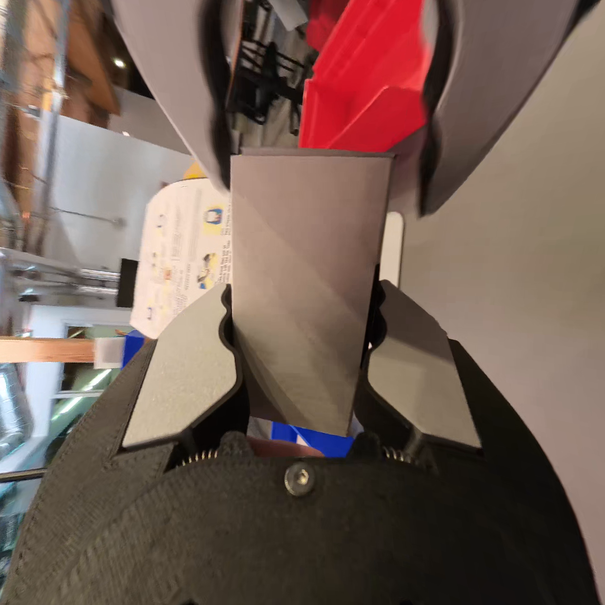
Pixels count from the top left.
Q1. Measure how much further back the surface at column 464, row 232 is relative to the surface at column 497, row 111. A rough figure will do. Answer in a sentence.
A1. I'd say 9 inches.

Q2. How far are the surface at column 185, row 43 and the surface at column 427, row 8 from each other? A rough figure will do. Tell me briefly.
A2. Roughly 3 inches.

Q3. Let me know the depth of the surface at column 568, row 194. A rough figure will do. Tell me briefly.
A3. About 9 inches from the camera.

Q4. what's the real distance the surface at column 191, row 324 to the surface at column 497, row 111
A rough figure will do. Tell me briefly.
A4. About 4 inches.

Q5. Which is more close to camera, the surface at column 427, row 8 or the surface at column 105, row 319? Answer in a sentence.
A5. The surface at column 427, row 8 is closer to the camera.

